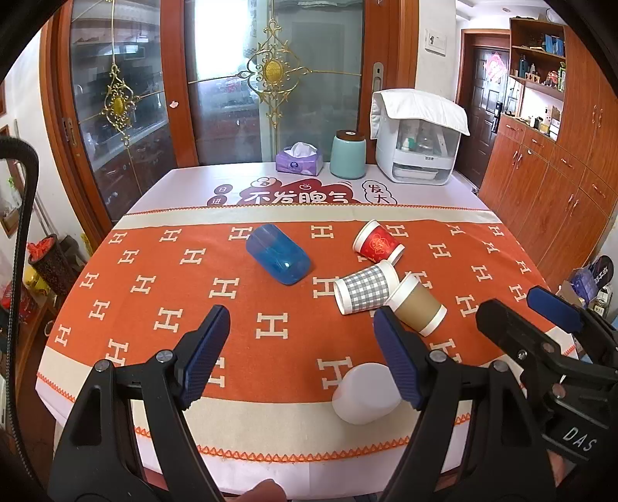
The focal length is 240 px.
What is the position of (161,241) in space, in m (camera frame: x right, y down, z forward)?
(-0.330, -0.003, 0.480)

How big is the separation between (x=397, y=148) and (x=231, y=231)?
526mm

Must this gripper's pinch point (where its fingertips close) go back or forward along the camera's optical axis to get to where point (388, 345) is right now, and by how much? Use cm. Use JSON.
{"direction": "back", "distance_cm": 3.5}

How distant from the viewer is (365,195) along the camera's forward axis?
64.6cm

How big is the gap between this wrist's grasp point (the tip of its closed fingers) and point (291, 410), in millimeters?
208

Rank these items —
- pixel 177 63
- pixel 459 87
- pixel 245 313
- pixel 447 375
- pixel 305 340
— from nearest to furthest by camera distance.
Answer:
pixel 447 375 → pixel 305 340 → pixel 245 313 → pixel 177 63 → pixel 459 87

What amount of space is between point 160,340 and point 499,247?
78.1 cm

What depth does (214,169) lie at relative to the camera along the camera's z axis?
2.581 feet

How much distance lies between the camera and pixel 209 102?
2.273ft

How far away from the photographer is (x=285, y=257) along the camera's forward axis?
38.1 cm

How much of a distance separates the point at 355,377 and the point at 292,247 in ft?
0.79

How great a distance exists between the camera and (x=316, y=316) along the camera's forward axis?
35.5 centimetres

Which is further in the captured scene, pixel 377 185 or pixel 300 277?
pixel 377 185

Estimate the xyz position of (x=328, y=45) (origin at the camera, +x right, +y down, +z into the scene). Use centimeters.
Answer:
(8.4, -66.1, 58.7)

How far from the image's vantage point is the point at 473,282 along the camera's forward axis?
395 millimetres

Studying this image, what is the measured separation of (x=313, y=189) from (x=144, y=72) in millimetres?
864

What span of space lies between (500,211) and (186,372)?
8.407ft

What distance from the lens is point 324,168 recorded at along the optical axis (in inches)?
30.80

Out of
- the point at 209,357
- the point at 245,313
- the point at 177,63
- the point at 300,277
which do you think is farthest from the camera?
the point at 177,63

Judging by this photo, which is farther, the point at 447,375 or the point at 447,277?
the point at 447,277

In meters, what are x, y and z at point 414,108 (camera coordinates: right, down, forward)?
(0.312, -0.379, 0.539)

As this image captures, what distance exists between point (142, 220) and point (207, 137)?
0.42 metres

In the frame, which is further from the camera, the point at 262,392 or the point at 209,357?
the point at 262,392

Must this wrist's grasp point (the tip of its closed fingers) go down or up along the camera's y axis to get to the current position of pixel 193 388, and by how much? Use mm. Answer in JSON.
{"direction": "down", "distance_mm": 17}

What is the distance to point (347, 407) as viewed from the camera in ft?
0.66

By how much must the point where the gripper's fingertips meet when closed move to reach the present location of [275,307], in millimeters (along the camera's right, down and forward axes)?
(-44, 68, 236)

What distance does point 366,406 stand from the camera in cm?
17.7
